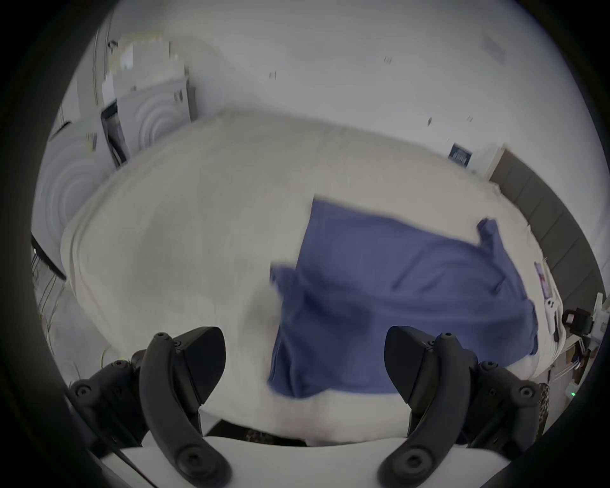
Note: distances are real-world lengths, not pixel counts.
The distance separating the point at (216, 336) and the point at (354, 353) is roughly 16.2 cm.
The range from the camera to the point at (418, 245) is 29.7 cm.
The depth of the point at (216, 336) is 9.0 cm.
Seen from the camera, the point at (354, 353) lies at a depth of 18.3 cm.
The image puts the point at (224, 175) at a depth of 37.9 cm.
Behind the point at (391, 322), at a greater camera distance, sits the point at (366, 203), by 14.7 cm.
